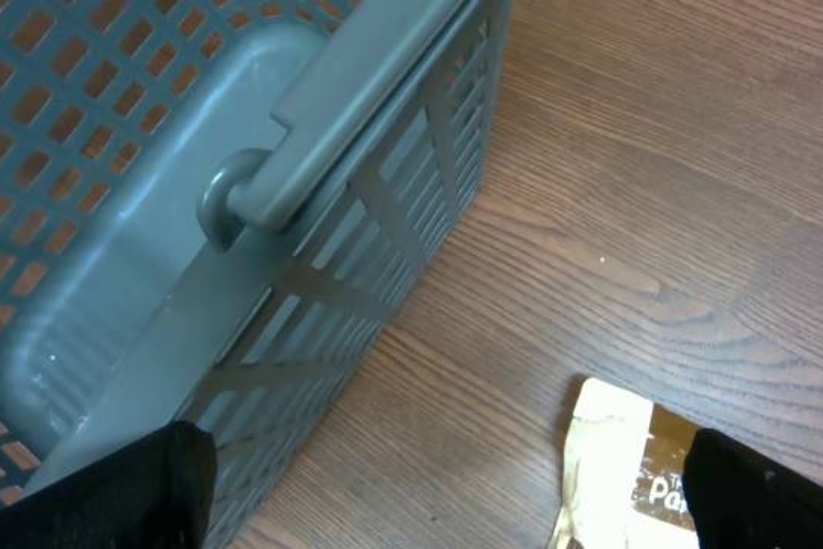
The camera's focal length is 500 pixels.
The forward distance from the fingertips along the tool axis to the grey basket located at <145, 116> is 306 millimeters.
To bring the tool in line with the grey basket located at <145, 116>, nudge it left.
